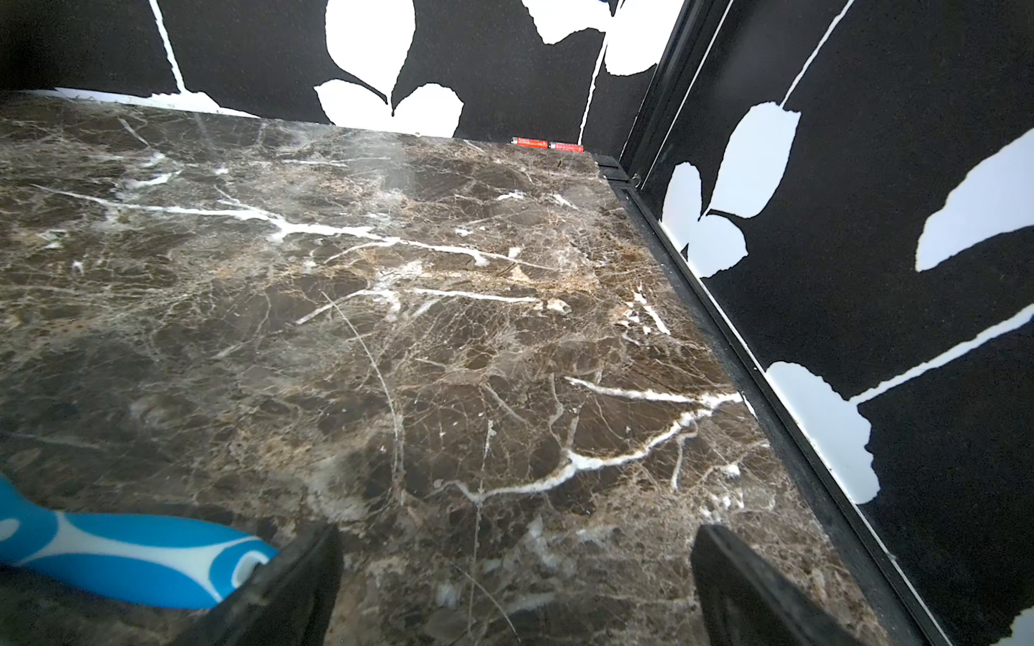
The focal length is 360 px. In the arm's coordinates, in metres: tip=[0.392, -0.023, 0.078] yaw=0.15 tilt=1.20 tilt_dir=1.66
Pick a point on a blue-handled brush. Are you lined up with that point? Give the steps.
Blue-handled brush: at (163, 561)
Where the gripper would land if lowered straight down: (487, 587)
Error right in the picture: about -0.110 m
Error up in the picture: about 0.000 m
Picture right, in the arm's axes = (cos(yaw), sin(yaw)) = (cos(0.15), sin(0.15)) = (0.989, 0.149)
Picture up, in the arm's axes = (-sin(yaw), cos(yaw)) = (-0.149, 0.989)
Move = error right * picture right + error up * picture up = -0.110 * (0.989, 0.149) + 0.000 * (-0.149, 0.989) = (-0.109, -0.016) m
Target = tip + move = (0.392, -0.023) + (-0.109, -0.016) = (0.283, -0.039) m
Distance to move = sqrt((-0.109)^2 + (-0.016)^2) = 0.110 m
Lined up (within 0.02 m)? 0.110 >= 0.02, so no
